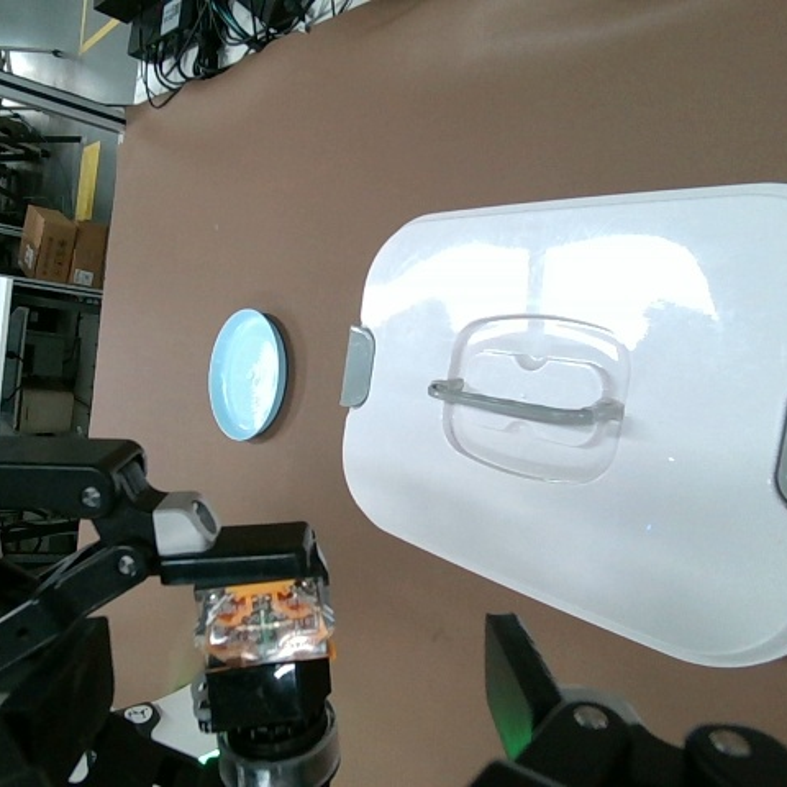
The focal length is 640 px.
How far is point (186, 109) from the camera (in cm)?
114.3
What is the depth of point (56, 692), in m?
0.12
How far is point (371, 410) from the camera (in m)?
0.49
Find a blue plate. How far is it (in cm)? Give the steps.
Pixel: (246, 369)
Edges: (247, 310), (247, 438)
Size in pixels = 438 - 310 = 128 px
Real size ~ 18.1 cm
Depth = focal length * real size / size in pixels = 640 * 18.1 / 128 = 90.5 cm
